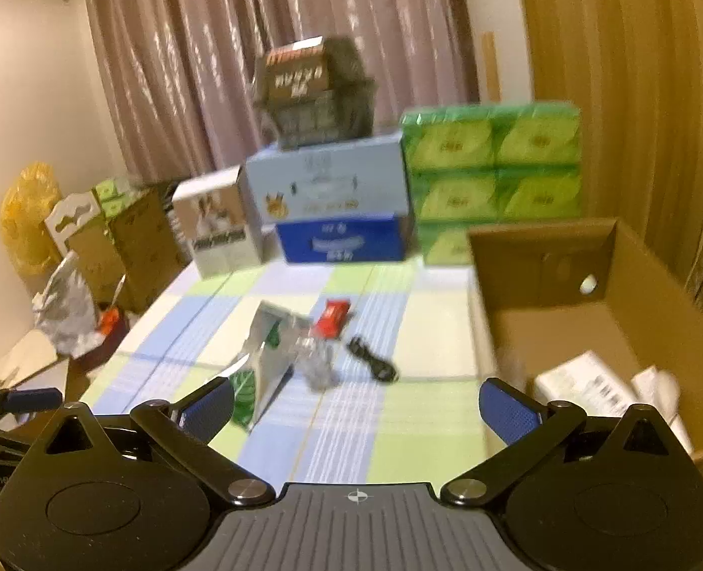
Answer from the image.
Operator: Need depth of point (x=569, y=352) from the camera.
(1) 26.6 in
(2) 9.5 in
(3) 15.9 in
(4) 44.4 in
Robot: 3
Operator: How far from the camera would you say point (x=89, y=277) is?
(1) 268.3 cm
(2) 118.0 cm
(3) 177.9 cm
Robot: 2
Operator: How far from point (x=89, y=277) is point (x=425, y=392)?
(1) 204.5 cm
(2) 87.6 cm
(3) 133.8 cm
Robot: 3
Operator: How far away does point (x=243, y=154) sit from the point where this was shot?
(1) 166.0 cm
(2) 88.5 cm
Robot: 1
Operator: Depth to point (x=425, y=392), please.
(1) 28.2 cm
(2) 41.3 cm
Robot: 2
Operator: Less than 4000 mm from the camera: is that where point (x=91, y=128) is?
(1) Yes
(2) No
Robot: 1
